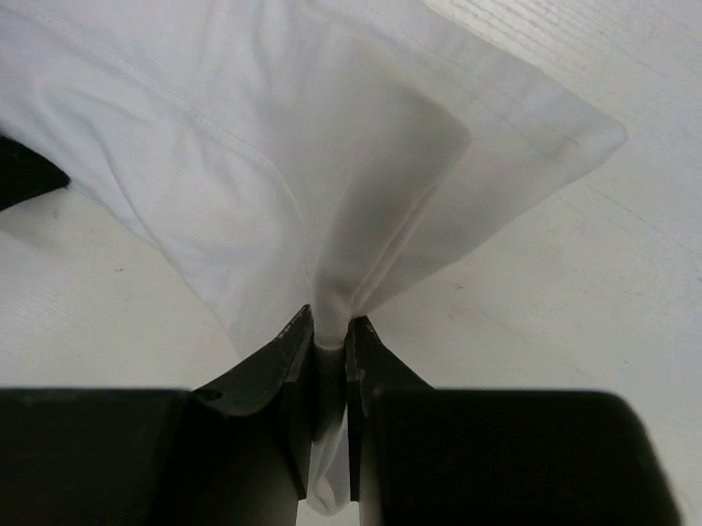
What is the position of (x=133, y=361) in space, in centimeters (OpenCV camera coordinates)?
(-16.7, 7.0, 32.7)

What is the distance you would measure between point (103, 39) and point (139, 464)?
0.852 feet

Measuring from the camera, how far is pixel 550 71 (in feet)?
0.670

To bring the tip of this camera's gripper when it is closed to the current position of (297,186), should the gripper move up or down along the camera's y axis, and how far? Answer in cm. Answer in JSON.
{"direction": "up", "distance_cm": 6.0}

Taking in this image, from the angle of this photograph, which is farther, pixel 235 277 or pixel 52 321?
pixel 52 321

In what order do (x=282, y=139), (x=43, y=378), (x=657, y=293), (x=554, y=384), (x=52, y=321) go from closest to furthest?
(x=282, y=139)
(x=657, y=293)
(x=554, y=384)
(x=52, y=321)
(x=43, y=378)

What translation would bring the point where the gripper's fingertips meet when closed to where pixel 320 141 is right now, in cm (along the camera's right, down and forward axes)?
(-0.9, -8.0, 6.3)

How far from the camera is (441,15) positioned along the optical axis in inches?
7.84

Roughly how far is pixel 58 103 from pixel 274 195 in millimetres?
135

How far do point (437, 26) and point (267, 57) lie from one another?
80 millimetres

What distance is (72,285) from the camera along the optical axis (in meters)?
0.304

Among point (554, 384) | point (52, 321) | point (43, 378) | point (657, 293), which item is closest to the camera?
point (657, 293)

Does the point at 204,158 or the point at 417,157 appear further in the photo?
the point at 204,158

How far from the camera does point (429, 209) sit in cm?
21.6

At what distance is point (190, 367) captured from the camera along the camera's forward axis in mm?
320

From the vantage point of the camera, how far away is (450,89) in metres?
0.194

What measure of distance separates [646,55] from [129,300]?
0.334 metres

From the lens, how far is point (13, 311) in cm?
32.3

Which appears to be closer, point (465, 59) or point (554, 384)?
point (465, 59)

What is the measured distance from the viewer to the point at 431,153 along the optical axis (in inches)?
7.97

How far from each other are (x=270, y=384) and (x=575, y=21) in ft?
0.699

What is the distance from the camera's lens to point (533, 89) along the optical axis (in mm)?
195

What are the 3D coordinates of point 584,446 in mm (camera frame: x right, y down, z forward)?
(18, 13, 32)

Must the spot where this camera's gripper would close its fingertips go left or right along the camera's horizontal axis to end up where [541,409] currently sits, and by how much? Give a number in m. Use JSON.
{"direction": "right", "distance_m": 0.021}

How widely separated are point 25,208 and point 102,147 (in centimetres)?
8.9

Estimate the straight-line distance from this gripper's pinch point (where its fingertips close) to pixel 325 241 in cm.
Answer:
8.6

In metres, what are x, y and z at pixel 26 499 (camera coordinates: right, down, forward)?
(-0.023, 0.016, 0.030)
